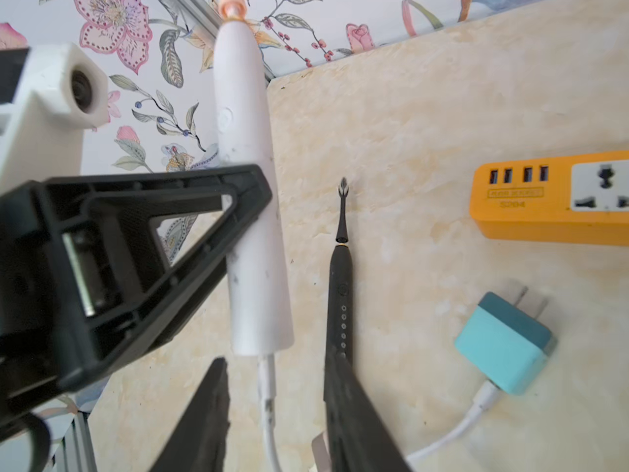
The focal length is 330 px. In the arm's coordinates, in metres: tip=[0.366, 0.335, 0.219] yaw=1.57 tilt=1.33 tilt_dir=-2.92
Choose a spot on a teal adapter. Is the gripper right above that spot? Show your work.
Teal adapter: pixel (506, 343)
Going straight down, the gripper lands at: (501, 470)
Gap right in the image ~ 0.035 m
Gap up in the image ~ 0.052 m
Image right, in the arm's axes = (cos(yaw), sin(yaw)) = (cos(1.57), sin(1.57)) = (0.001, 1.000)
Image up, in the arm's axes = (-sin(yaw), cos(yaw)) = (-1.000, 0.001)
Move = gap right * image right + gap up * image up = 0.035 * (0.001, 1.000) + 0.052 * (-1.000, 0.001) = (-0.052, 0.035) m
Target = tip + move = (0.366, 0.335) + (-0.052, 0.035) = (0.314, 0.370) m
Distance to move = sqrt((-0.052)**2 + 0.035**2) = 0.063 m
Lined up (within 0.02 m)? 0.063 >= 0.02, so no
